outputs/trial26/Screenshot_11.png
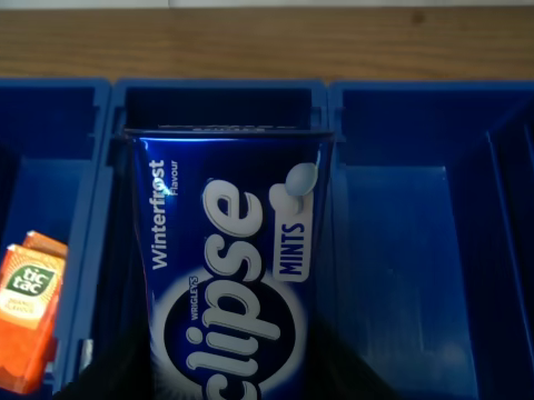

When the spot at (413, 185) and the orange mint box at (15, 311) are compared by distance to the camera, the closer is the orange mint box at (15, 311).
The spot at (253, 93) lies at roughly 17.1 centimeters from the camera.
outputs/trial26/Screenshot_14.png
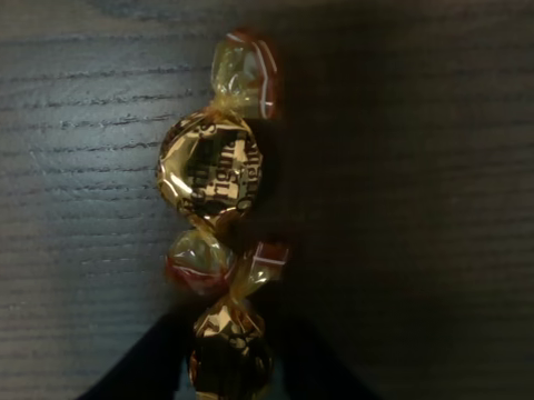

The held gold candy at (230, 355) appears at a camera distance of 7.9 centimeters.
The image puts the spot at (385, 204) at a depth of 9.1 centimeters.
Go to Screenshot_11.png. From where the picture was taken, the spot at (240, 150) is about 6.6 centimeters away.
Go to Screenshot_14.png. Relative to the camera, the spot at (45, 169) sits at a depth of 8.4 centimeters.
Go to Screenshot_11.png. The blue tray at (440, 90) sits 17.2 centimeters from the camera.
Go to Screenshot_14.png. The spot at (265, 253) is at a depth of 7.9 centimeters.
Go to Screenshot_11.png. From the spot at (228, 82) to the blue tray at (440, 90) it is 9.6 centimeters.
